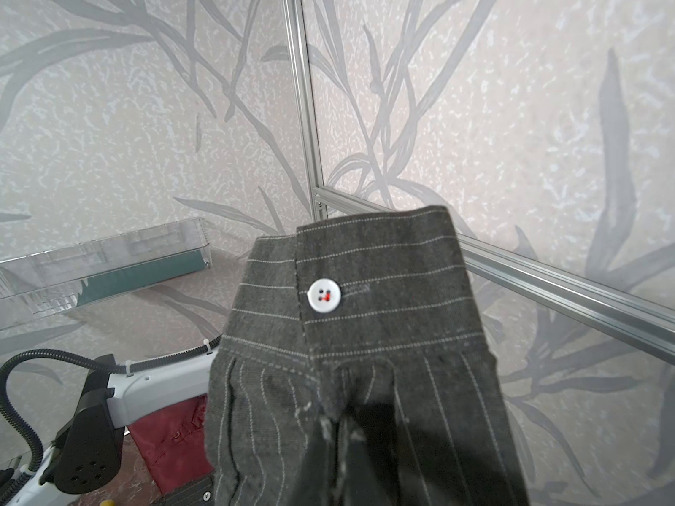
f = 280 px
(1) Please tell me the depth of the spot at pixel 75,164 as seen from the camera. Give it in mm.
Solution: About 522 mm.
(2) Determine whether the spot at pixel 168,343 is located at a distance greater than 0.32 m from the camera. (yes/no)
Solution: Yes.
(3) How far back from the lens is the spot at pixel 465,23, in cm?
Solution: 34.0 cm or so.
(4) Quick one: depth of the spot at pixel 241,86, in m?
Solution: I'd estimate 0.620 m.
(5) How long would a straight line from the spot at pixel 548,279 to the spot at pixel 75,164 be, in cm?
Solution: approx 77.3 cm
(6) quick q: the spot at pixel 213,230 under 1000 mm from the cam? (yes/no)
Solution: Yes.
